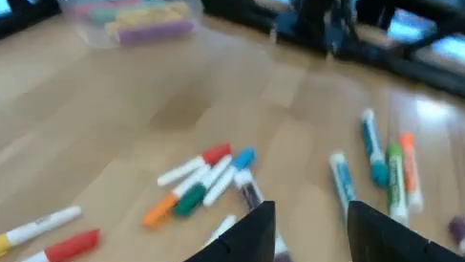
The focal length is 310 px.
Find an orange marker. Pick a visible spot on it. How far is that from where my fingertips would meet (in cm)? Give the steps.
Where the fingertips would meet: at (303, 215), depth ≈ 11.0 cm
Orange marker: at (158, 211), depth ≈ 27.2 cm
Ahead = object depth - fingertip depth = 27.2 - 11.0 = 16.2 cm
Right of the fingertips ≈ -11.2 cm
Down from the fingertips ≈ 2.6 cm
Straight-line distance = √(ahead² + right² + down²) = √(16.2² + (-11.2)² + 2.6²) = 19.9 cm
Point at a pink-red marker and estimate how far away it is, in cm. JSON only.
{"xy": [58, 253], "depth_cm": 23.2}
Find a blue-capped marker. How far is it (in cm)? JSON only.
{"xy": [245, 158], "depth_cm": 33.4}
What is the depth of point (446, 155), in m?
0.428
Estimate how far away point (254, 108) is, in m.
0.412
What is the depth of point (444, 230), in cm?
33.5
